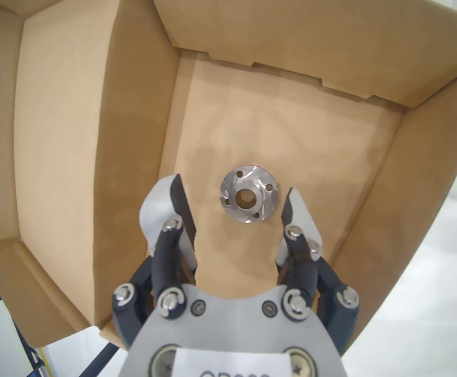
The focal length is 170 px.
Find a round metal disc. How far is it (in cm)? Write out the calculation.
Location: (263, 205)
Endpoints: (220, 194), (278, 194)
Size in pixels = 278 - 220 = 58 px
True size ≈ 5.5 cm
Depth = focal length * true size / size in pixels = 170 * 5.5 / 58 = 16.1 cm
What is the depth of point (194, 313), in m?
0.060
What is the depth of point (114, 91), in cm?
11.5
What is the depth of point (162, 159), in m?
0.184
